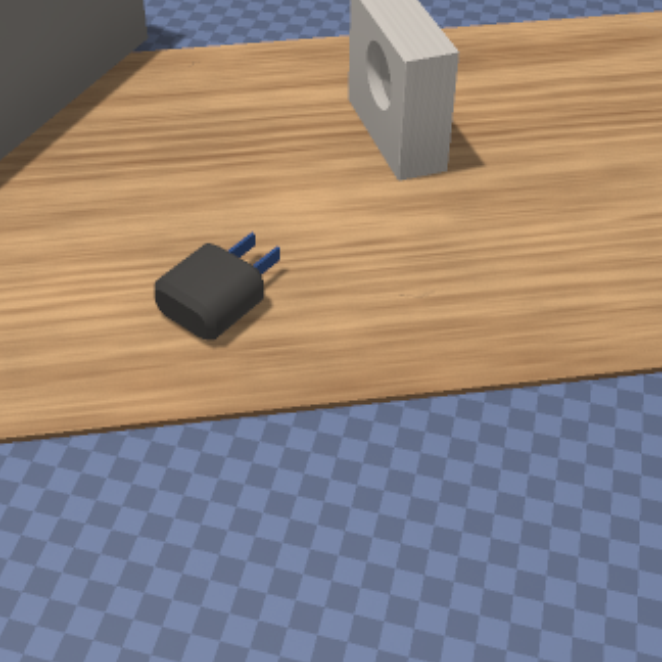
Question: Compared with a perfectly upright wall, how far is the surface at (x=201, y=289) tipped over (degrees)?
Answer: 89 deg

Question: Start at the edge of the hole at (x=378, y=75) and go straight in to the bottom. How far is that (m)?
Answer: 0.006 meters

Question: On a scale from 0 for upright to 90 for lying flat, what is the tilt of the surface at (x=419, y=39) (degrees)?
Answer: 90 deg

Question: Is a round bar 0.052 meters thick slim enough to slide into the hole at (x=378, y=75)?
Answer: nope

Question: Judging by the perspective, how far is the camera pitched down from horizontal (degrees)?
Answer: 47 deg

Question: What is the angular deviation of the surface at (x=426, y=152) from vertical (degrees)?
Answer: 0 deg

